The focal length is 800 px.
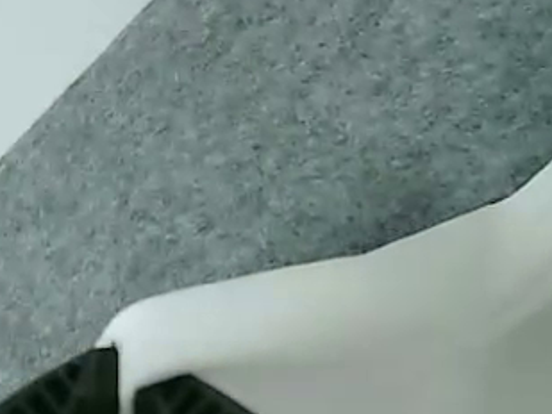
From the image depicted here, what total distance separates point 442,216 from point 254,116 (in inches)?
3.03

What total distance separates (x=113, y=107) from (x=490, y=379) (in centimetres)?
18.4

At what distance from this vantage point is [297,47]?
27.7 centimetres

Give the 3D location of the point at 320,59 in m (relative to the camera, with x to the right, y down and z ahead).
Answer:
(0.014, -0.048, 0.271)

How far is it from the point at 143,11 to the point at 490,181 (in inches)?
6.37

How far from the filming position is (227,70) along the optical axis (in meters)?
0.29

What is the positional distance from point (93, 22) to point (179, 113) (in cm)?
5.9

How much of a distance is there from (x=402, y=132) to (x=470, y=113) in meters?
0.02

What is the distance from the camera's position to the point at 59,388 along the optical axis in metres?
0.12

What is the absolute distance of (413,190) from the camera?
9.28 inches

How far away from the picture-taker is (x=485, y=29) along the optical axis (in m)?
0.25

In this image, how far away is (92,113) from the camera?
1.031 feet

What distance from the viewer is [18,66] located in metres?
0.31

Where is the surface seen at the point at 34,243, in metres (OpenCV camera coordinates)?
(-0.092, 0.014, 0.301)

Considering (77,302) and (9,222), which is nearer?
(77,302)

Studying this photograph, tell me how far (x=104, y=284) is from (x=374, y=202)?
100mm

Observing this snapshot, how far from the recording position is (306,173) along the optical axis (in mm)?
255

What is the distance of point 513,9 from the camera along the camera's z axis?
24.4 centimetres

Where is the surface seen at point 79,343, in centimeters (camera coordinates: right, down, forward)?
(-6.8, 4.7, 27.2)
